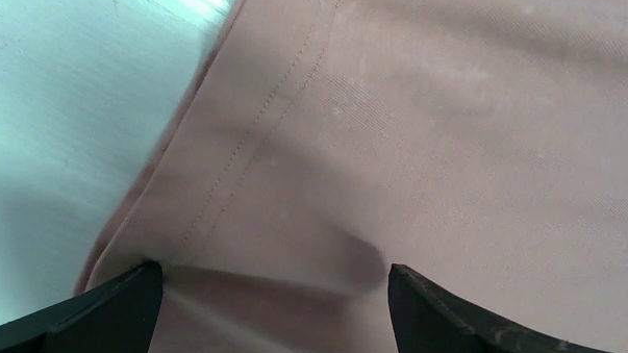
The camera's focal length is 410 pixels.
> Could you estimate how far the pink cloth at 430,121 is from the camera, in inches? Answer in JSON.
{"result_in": 5.7}
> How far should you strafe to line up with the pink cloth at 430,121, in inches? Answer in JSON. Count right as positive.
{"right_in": 2.2}
